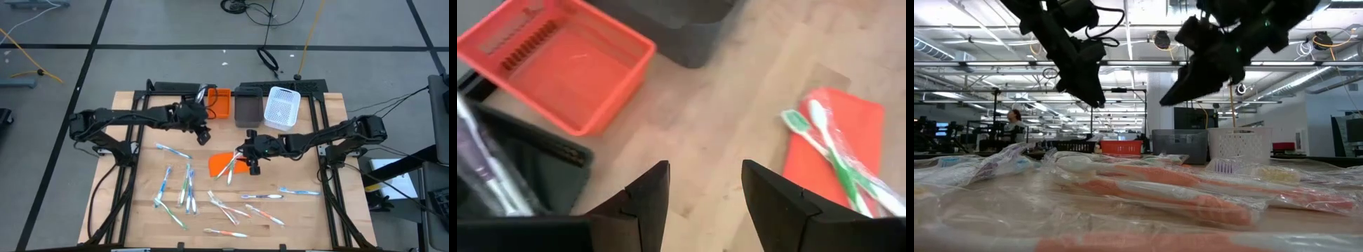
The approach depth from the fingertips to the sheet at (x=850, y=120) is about 15.6 centimeters.
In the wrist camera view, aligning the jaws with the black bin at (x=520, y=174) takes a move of 15.5 centimeters left and 5.2 centimeters down.
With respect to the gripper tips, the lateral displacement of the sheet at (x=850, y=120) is 18.5 centimeters right.
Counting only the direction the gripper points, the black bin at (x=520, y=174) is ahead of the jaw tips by 7.7 centimeters.
